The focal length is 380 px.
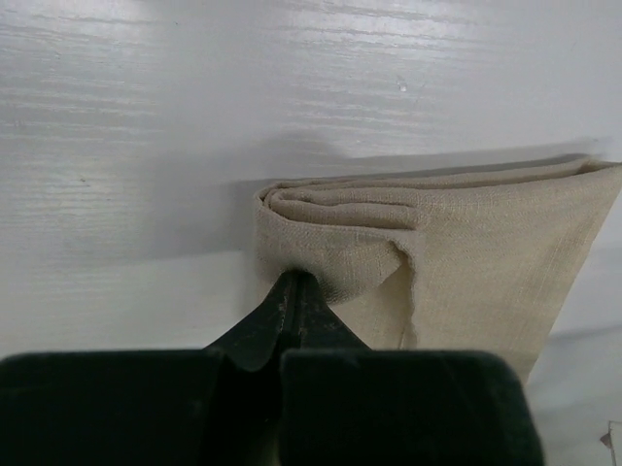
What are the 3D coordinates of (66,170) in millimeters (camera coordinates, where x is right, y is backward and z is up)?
(-85, -130, 24)

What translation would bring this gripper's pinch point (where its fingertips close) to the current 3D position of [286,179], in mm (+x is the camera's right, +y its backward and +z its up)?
(-5, -2, 40)

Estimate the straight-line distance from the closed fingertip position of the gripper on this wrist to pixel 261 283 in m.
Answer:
0.02

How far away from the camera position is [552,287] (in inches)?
8.50

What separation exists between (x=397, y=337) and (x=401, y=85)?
5.06 inches

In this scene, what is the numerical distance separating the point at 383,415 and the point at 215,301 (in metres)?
0.15

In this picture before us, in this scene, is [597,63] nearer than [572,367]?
Yes

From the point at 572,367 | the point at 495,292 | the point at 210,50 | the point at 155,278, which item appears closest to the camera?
the point at 210,50

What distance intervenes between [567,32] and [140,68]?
0.16 meters

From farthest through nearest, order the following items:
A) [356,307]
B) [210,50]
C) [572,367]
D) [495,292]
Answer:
[572,367]
[495,292]
[356,307]
[210,50]

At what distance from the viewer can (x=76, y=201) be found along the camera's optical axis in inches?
5.34

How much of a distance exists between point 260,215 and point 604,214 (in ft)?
0.58

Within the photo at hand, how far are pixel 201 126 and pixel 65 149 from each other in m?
0.04

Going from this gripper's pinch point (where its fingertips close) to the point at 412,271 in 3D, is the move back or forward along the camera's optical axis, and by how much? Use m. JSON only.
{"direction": "forward", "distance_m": 0.028}

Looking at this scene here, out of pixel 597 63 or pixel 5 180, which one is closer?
pixel 5 180

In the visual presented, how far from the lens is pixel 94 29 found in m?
0.11

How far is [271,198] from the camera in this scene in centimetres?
14.6

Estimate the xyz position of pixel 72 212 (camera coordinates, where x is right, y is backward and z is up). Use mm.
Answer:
(-88, -137, 10)

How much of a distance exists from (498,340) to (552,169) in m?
0.11

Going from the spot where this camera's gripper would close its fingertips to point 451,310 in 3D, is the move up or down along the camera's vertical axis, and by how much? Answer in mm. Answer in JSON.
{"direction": "down", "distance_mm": 23}

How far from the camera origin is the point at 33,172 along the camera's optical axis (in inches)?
5.01

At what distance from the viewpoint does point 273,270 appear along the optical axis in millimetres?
149

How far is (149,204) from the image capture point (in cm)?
14.3

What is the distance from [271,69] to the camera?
0.13 m

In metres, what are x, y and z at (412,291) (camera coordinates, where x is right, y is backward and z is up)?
(0.049, -0.188, -0.026)

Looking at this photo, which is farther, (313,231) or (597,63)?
(597,63)

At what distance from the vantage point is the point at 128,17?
0.371 feet
